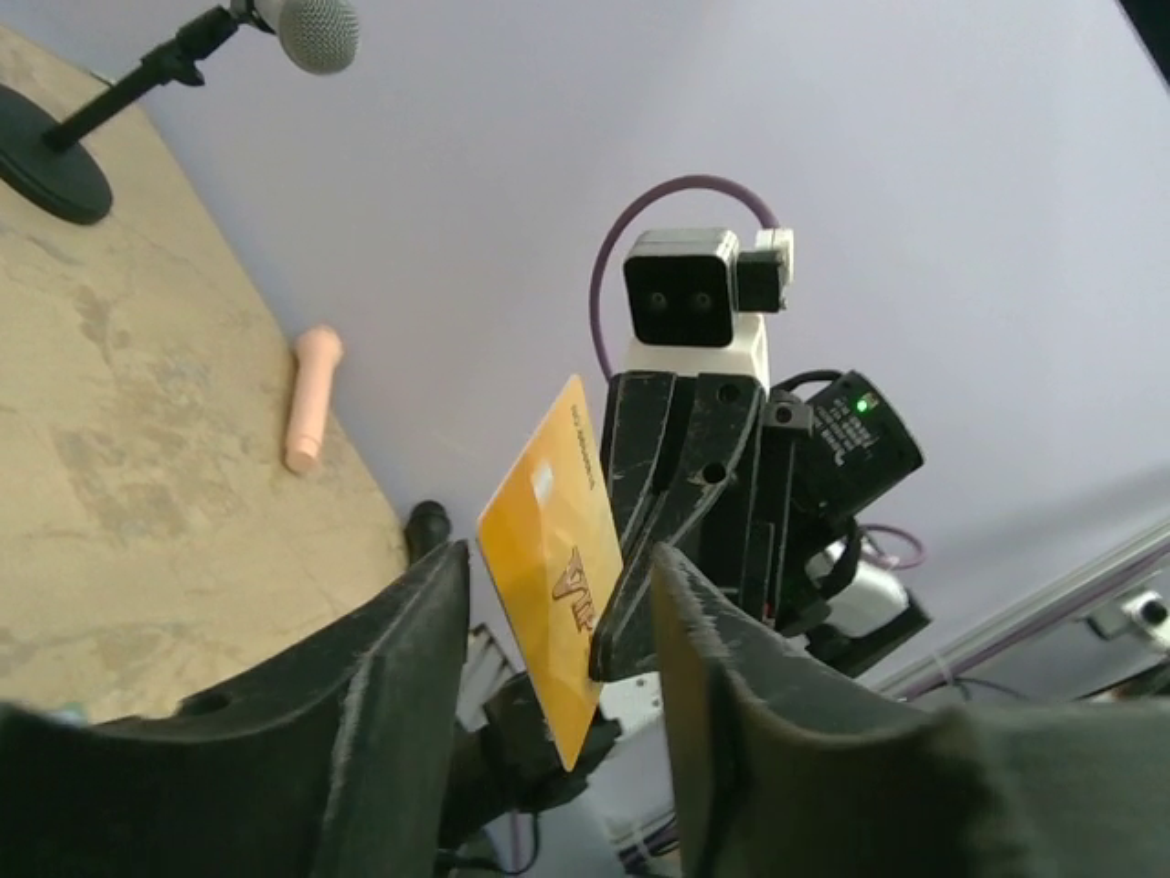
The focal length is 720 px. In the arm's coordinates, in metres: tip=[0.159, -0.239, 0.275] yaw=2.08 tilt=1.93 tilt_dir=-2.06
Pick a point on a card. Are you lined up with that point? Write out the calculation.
Card: pixel (549, 566)
Spot straight below the gripper: (539, 574)
Error right in the image ≈ 0.001 m
Error up in the image ≈ 0.008 m
Image right, in the arm's axes = (cos(yaw), sin(yaw)) = (cos(2.08), sin(2.08)) = (-0.487, 0.873)
Image up, in the arm's axes = (-sin(yaw), cos(yaw)) = (-0.873, -0.487)
Move = error right × image right + error up × image up = 0.001 × (-0.487, 0.873) + 0.008 × (-0.873, -0.487) = (-0.007, -0.003) m
New position = tip + move = (0.159, -0.239) + (-0.007, -0.003) = (0.152, -0.242) m
Length of the move = √((-0.007)² + (-0.003)²) = 0.008 m
Lined up (within 0.02 m)? 0.008 < 0.02, so yes
